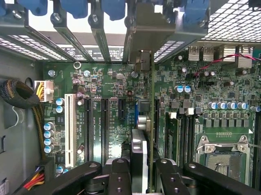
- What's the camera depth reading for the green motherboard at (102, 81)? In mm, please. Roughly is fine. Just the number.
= 197
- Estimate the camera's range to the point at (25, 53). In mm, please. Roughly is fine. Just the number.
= 146
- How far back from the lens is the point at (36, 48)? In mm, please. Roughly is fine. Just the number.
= 132
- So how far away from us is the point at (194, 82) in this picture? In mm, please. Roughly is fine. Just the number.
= 206
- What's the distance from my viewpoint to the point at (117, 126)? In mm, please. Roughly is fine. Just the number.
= 201
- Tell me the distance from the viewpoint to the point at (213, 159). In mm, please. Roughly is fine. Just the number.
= 210
